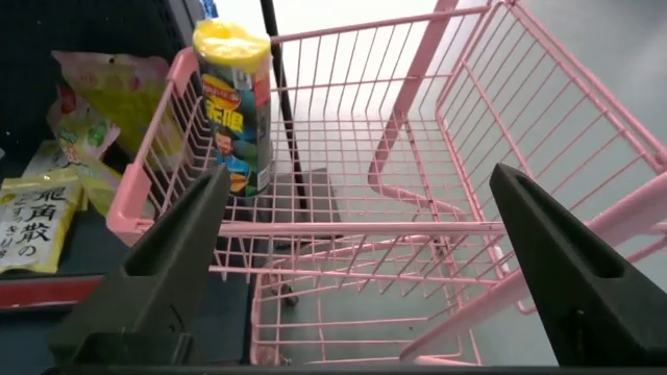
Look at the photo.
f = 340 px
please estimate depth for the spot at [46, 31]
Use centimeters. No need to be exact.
The depth is 45 centimeters.

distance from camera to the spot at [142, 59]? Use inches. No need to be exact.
18 inches, roughly.

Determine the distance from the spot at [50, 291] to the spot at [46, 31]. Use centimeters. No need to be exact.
I get 35 centimeters.

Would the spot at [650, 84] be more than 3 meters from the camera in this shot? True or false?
False.

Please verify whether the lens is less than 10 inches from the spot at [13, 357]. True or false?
False.

